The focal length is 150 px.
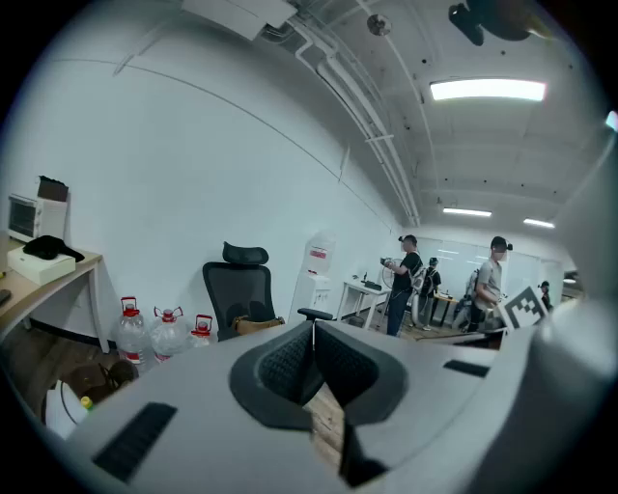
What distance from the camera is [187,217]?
82.5cm

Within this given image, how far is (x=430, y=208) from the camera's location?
4.166 m

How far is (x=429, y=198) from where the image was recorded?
3692mm

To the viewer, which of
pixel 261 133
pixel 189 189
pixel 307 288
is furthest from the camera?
pixel 307 288

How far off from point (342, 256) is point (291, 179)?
53.02 inches

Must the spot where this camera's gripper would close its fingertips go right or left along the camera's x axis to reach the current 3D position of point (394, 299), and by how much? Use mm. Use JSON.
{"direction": "right", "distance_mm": 1296}

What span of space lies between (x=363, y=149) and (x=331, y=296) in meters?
2.609

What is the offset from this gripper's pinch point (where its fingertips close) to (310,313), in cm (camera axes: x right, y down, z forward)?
(-0.5, 37.6, 79.4)

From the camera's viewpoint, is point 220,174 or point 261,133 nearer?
point 220,174

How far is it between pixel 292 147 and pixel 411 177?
10.356 ft

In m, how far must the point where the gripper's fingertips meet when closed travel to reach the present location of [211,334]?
1.047

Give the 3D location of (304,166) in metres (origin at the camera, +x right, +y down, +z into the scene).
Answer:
(-0.057, -0.880, 1.454)

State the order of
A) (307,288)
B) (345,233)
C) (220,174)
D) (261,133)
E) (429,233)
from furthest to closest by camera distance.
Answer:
(429,233) → (345,233) → (307,288) → (261,133) → (220,174)

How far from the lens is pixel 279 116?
1.133 metres

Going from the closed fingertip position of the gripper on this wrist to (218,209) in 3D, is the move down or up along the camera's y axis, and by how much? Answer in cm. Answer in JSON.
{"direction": "up", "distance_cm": 33.7}

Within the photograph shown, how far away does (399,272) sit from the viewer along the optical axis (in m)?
2.003

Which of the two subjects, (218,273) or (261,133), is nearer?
(218,273)

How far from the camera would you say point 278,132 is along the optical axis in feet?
3.847

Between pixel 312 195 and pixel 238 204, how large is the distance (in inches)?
33.14

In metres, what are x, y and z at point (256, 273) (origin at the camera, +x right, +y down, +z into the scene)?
(-0.415, 0.202, 1.082)

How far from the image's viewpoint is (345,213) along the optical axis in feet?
6.881

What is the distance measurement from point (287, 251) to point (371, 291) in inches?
54.44

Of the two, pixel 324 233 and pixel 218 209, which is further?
pixel 324 233

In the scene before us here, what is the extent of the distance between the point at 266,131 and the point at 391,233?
3.969 m

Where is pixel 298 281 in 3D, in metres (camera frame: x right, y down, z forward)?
(-0.124, 0.379, 1.604)

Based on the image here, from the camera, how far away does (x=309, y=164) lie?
4.912ft

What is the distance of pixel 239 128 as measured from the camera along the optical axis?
93.5cm
